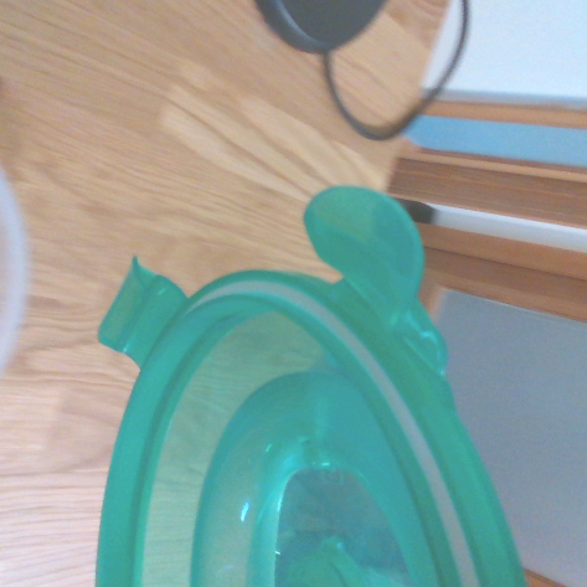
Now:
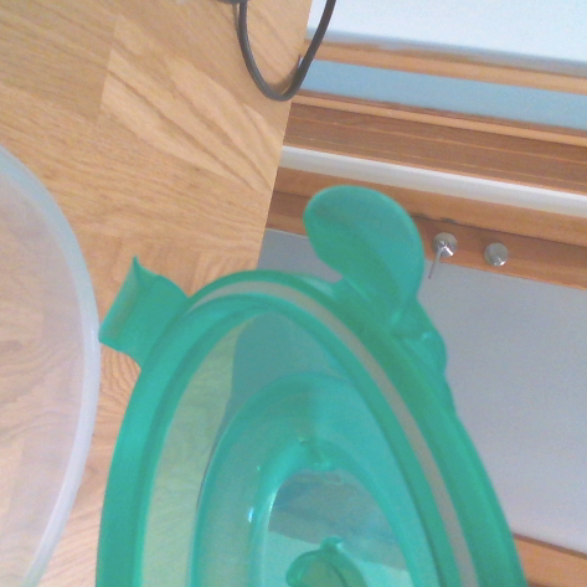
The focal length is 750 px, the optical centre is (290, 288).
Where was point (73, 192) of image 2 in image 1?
[126, 192]
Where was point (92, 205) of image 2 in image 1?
[145, 204]
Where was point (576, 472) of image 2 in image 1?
out of view
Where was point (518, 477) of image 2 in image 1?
out of view
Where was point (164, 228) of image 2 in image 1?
[227, 236]
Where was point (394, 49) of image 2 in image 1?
[579, 107]
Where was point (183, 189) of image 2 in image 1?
[251, 206]
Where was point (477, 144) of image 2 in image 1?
out of view
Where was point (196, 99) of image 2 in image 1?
[271, 132]
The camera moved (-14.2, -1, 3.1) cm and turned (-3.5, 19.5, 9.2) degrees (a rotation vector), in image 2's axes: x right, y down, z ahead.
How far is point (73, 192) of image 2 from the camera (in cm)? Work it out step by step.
Match in image 1: (126, 192)
Lens distortion: small
With the camera's turn undone = (126, 192) rotated by (3.5, -19.5, -9.2) degrees = (-199, 181)
Disparity in x = -199 - 73 = -272 px
Pixels from centre = -199 - 290 = -489 px
Depth = (focal length * move right - pixels from centre * move ahead) / disparity = (750 * (-14.2) - (-489) * 3.1) / (-272) = (-10650 - (-1515.9)) / (-272) = -9134.1 / (-272) = 33.6 cm
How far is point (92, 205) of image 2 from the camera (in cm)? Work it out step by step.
Match in image 1: (145, 204)
Lens distortion: small
With the camera's turn undone = (145, 204) rotated by (3.5, -19.5, -9.2) degrees = (-171, 192)
Disparity in x = -171 - 92 = -263 px
Pixels from centre = -171 - 290 = -461 px
Depth = (focal length * move right - pixels from centre * move ahead) / disparity = (750 * (-14.2) - (-461) * 3.1) / (-263) = (-10650 - (-1429.1)) / (-263) = -9220.9 / (-263) = 35.1 cm
